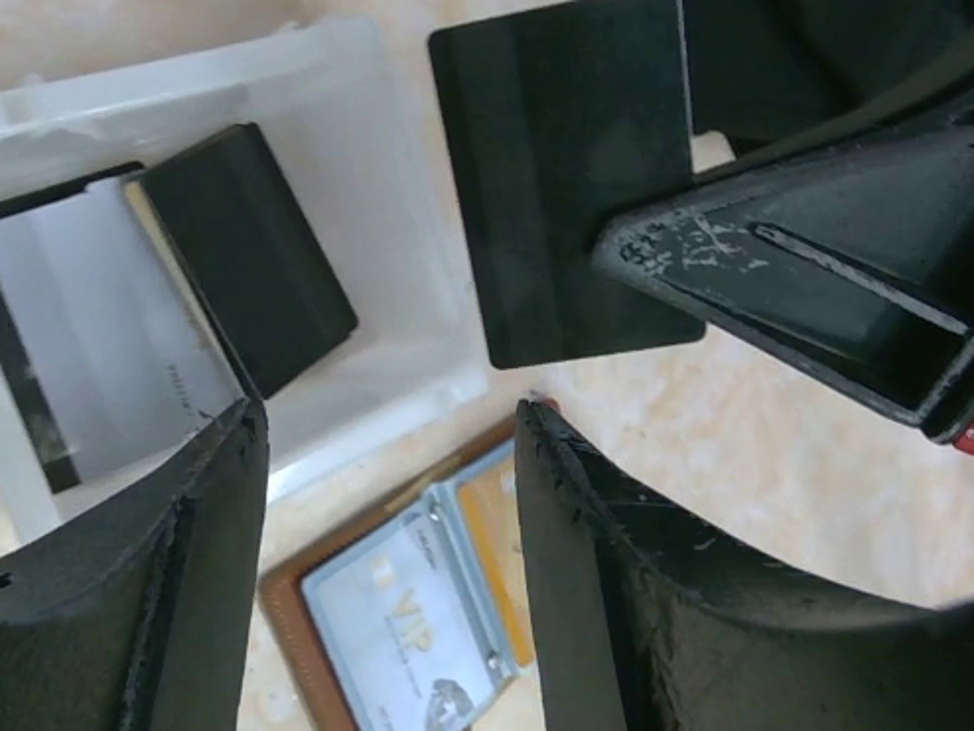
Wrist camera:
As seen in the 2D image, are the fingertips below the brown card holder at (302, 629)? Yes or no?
No.
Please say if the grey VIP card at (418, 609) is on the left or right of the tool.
Right, I think.
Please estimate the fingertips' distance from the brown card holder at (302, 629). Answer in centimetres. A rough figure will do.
Roughly 19 cm.
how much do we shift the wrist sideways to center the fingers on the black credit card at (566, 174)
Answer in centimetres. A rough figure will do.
Should be 4 cm right.
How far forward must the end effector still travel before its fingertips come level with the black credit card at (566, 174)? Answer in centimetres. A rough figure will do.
That'd be 7 cm.
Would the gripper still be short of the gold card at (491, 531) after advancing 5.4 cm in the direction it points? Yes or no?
Yes.
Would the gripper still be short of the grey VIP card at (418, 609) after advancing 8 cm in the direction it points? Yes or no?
No.
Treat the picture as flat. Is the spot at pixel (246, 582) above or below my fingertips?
In the picture, the spot at pixel (246, 582) is below the fingertips.
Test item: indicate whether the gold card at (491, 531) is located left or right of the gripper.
My answer: right.
